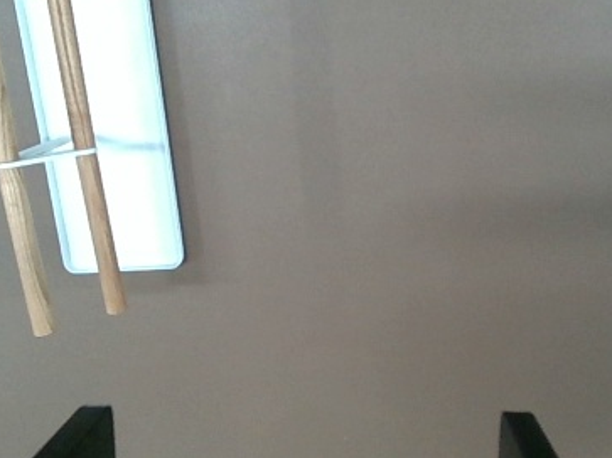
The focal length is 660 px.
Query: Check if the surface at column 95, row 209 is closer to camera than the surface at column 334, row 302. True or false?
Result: True
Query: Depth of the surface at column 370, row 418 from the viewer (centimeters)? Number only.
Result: 60.4
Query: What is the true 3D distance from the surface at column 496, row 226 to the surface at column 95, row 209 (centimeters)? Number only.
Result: 31.4
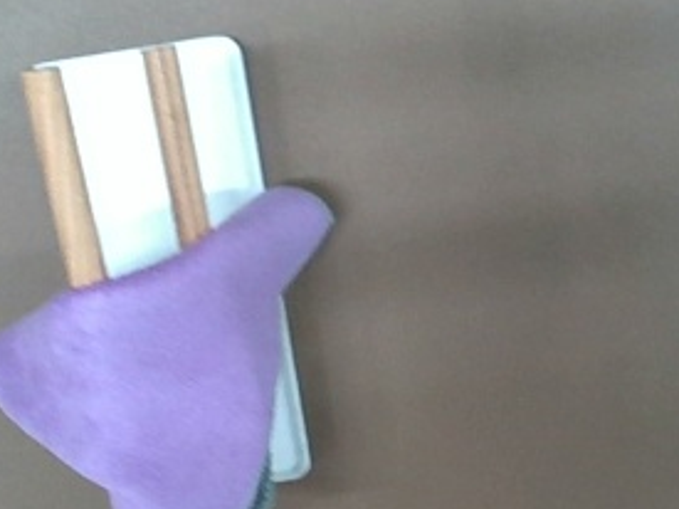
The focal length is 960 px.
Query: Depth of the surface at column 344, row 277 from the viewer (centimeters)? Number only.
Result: 51.2
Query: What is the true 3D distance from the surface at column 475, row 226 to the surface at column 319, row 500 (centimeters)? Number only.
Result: 17.9
